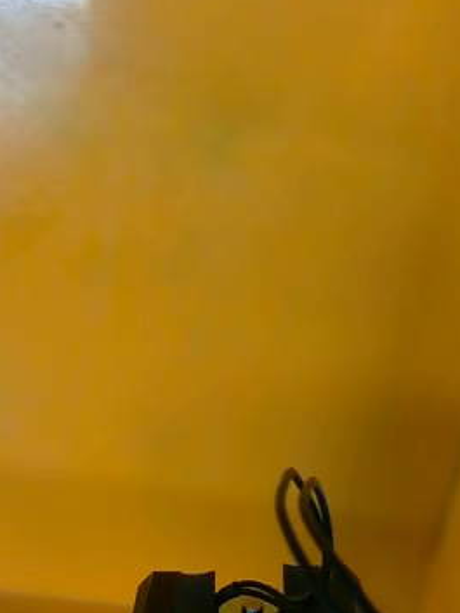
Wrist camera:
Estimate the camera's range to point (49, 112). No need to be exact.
Roughly 22 cm.
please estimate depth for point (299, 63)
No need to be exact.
Roughly 23 cm.
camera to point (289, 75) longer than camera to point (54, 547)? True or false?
False.
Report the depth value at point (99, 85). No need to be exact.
Roughly 22 cm.
